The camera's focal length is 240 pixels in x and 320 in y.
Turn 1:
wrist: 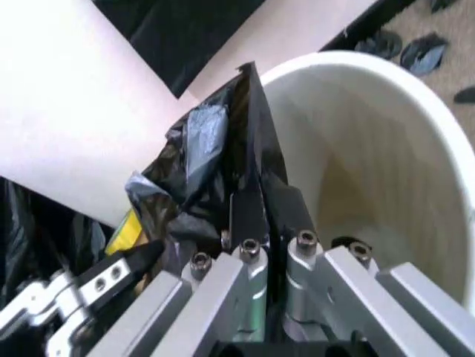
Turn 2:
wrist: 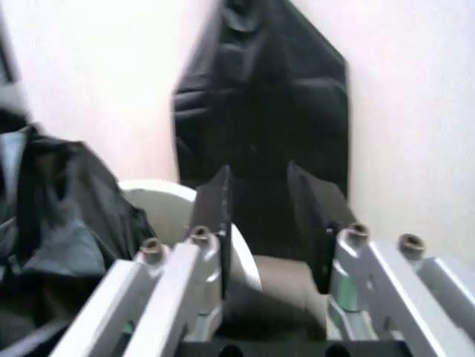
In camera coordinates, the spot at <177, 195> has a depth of 264 mm.
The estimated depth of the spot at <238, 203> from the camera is 446 mm.
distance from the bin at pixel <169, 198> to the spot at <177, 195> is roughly 11 mm
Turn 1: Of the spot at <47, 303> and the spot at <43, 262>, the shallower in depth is the spot at <47, 303>.
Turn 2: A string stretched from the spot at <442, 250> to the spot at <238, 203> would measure 325 mm.
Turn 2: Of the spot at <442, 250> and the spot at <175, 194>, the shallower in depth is the spot at <175, 194>.
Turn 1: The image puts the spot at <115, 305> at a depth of 187 mm.
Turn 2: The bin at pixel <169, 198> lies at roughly 267 mm from the camera.
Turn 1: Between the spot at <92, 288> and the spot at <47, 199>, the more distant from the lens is the spot at <47, 199>.
